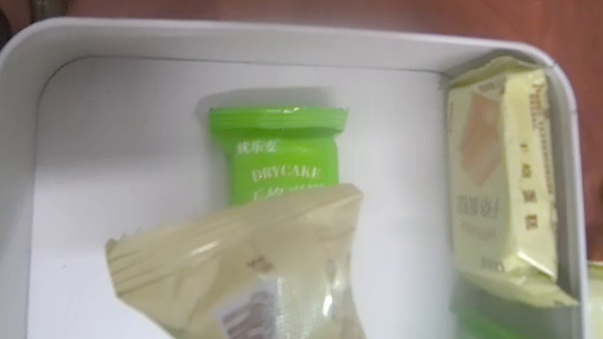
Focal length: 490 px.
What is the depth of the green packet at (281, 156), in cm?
18.7
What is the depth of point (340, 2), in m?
0.218
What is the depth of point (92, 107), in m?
0.199
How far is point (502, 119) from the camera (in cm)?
17.2
